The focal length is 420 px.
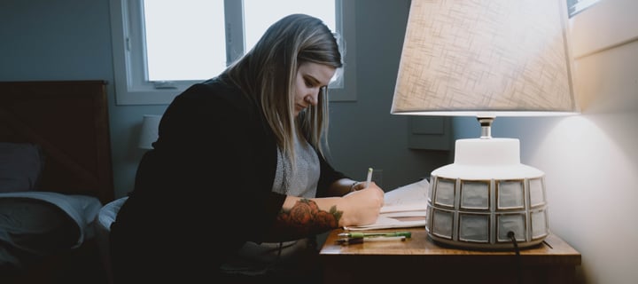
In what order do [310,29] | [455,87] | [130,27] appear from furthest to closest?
[130,27] > [310,29] > [455,87]

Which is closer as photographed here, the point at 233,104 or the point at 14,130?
the point at 233,104

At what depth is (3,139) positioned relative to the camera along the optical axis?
7.70 ft

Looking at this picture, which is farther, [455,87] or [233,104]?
[233,104]

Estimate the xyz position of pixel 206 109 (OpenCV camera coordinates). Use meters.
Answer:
(-0.23, -0.07, 0.89)

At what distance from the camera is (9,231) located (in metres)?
1.69

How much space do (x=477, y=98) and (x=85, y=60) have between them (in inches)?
99.2

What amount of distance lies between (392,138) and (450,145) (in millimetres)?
386

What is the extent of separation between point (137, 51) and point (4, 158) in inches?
35.0

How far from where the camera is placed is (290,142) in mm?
1069

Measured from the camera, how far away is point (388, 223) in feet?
2.78

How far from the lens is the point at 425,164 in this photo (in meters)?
2.41

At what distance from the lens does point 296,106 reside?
1186mm

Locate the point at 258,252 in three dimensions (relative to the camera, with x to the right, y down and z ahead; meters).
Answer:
(-0.16, 0.28, 1.08)

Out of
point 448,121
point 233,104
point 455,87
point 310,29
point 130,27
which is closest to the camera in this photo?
point 455,87

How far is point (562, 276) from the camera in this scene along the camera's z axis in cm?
62

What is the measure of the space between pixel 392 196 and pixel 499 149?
0.51 metres

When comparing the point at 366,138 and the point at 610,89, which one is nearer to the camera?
the point at 610,89

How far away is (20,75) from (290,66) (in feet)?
7.31

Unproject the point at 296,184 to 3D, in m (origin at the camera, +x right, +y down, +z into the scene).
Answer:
(-0.06, 0.11, 1.14)

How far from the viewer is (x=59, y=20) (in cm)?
246

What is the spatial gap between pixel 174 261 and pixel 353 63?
1.73m

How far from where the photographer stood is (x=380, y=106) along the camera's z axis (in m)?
2.44
